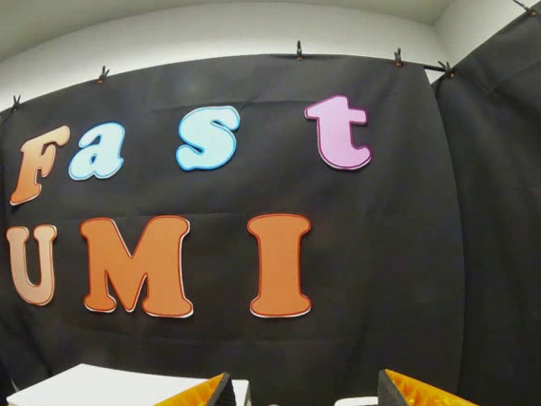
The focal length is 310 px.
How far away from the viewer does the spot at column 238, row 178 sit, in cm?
82.1 centimeters

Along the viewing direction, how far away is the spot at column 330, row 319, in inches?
28.8 inches

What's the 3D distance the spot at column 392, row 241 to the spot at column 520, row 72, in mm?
701 millimeters

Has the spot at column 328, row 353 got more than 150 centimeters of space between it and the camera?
no

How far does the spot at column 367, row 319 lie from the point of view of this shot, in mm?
727 millimeters

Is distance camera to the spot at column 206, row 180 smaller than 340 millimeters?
no

